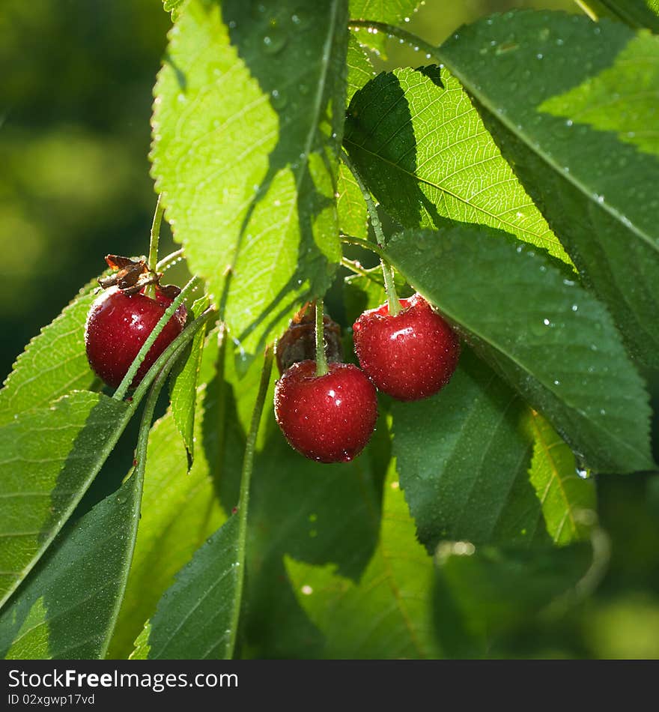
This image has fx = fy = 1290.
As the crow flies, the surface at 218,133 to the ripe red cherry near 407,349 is 5.5 cm.
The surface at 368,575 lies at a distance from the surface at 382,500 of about 1.8 cm.
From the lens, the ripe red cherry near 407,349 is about 23.0 cm away.
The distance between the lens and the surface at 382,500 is 29.5 cm.
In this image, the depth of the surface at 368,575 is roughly 29.6 cm.
